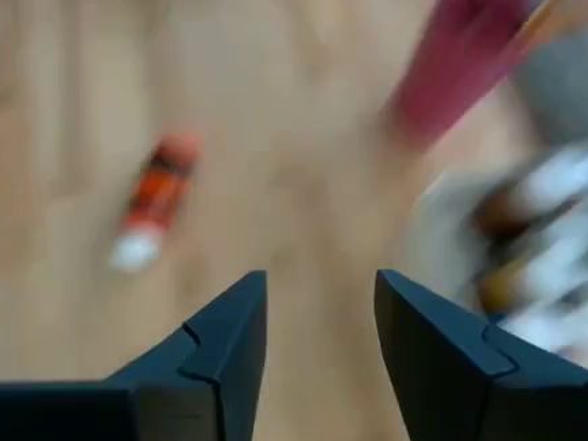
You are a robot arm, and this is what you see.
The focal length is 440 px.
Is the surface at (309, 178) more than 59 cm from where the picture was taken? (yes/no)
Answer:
no
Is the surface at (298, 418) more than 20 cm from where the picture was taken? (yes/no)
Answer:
yes
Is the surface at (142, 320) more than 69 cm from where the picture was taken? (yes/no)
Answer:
no
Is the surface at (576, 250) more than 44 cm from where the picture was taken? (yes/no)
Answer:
no
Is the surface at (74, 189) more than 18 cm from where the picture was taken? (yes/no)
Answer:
yes
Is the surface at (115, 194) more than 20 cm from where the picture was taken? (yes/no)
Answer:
yes
